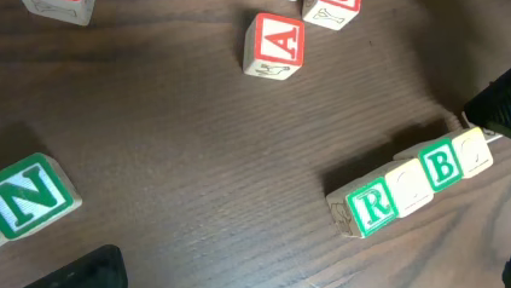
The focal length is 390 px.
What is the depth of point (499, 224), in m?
0.317
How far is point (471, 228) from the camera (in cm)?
30.5
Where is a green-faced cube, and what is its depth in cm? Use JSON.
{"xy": [28, 195], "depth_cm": 17.4}
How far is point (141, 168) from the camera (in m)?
0.222
